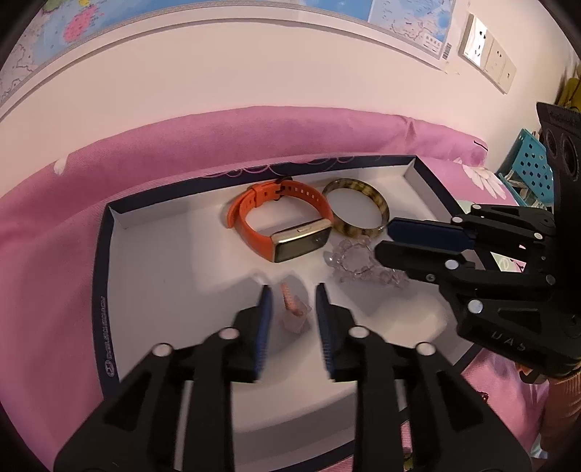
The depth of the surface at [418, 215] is 197 mm.
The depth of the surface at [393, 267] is 122 mm.
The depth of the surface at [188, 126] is 173 mm.
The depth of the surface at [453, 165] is 275 mm.
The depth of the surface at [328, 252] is 157 mm.
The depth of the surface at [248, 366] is 65 mm.
